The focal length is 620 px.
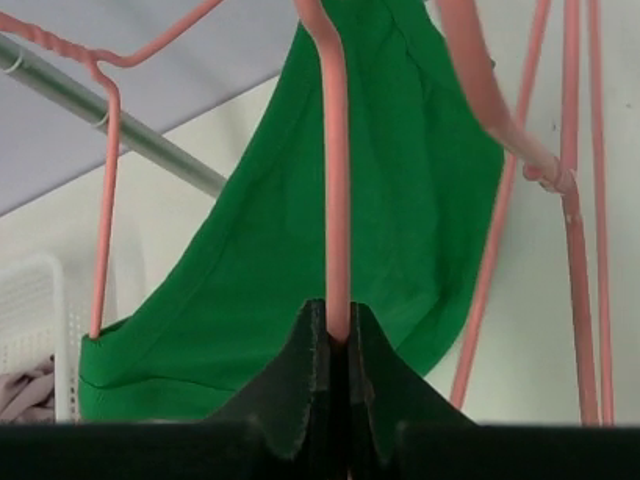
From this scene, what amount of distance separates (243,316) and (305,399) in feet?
0.761

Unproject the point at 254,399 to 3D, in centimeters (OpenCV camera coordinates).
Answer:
(-0.9, 2.3, 8.9)

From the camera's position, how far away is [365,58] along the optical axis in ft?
1.002

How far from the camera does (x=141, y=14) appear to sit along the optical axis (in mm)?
626

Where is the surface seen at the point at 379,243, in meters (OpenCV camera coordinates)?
(0.038, 0.002, 0.392)

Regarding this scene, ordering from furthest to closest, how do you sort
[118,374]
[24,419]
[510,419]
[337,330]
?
[24,419] → [510,419] → [118,374] → [337,330]

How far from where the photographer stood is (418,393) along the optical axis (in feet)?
0.299

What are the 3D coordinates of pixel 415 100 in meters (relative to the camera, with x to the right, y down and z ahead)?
(0.055, -0.081, 0.353)

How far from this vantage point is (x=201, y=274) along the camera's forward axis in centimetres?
28.6

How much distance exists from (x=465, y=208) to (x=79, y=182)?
1.994 feet

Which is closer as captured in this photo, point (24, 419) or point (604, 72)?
point (604, 72)

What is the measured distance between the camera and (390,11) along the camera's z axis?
1.000 feet

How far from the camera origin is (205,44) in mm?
682

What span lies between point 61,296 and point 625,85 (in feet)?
1.990

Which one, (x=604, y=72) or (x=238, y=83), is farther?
(x=238, y=83)

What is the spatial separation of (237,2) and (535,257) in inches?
15.51

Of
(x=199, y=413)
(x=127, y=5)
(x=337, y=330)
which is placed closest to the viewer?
(x=337, y=330)

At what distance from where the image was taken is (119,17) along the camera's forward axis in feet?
2.044

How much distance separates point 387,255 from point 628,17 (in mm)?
373

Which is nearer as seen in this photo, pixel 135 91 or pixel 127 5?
pixel 127 5

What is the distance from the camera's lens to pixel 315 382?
0.096 m

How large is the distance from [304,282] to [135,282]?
1.547ft

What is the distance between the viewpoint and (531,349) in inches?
20.78
